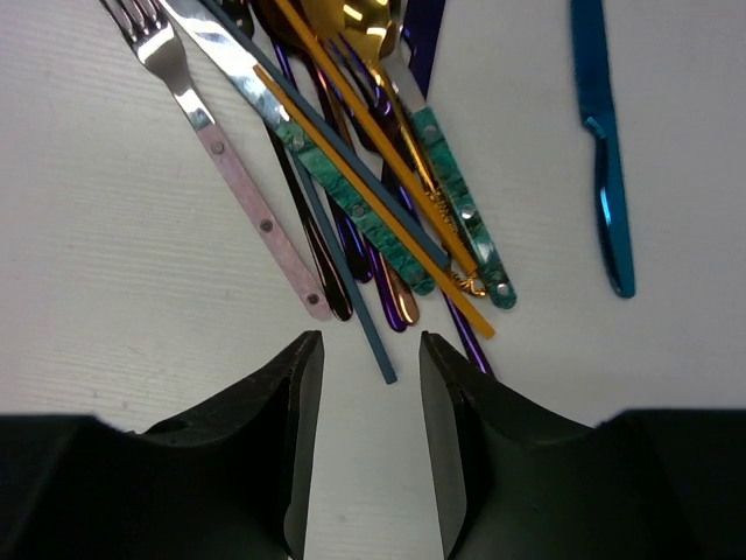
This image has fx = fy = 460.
**With image rows numbered from the top starting at zero, is the row number of the slate-blue handle near (379, 356) larger than that of the blue knife near (606, 152)?
(A) no (B) yes**
(B)

**If I stand where the camera is, which way do I move my hand to go from the blue knife near (606, 152) to the pink-handled fork near (239, 181), right or left?
(A) right (B) left**
(B)

**In the camera image, which way should you move to go from the pink-handled fork near (239, 181) toward the slate-blue handle near (379, 356), left or right?
(A) left (B) right**
(B)

**Which way, left or right in the camera view, would the slate-blue handle near (379, 356) need to slide to close the horizontal gap with the blue knife near (606, 152)?
(A) right (B) left**
(A)

